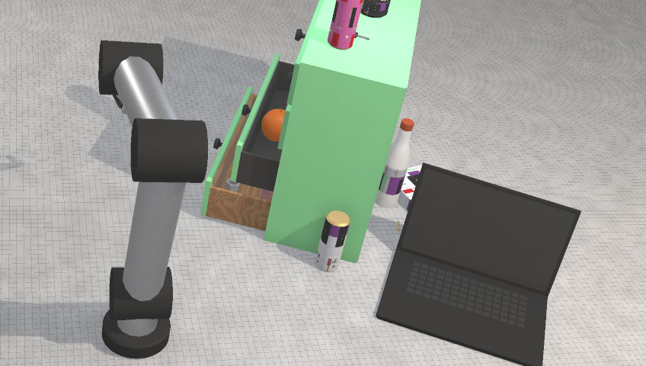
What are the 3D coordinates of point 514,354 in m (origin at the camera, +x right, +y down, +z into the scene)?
(0.396, 0.353, 1.981)

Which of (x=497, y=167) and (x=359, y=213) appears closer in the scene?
(x=359, y=213)

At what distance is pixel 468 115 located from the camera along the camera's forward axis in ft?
9.149

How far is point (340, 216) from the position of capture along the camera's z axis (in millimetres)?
2042

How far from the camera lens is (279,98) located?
2407mm

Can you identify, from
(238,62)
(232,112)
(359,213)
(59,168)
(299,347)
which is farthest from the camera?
(238,62)

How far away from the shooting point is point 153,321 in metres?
1.783

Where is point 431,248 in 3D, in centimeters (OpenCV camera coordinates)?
(24.6, 14.7, 217.1)

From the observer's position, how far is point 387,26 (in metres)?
2.096

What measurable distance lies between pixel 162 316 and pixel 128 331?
76 millimetres

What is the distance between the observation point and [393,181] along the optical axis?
7.507 ft

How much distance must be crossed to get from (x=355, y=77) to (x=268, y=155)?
1.273ft

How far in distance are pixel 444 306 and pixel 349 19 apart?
64.3cm

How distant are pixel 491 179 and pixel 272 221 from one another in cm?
70.7

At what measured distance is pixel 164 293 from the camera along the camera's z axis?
1.735 metres

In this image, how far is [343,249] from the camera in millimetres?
2121

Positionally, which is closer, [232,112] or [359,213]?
[359,213]
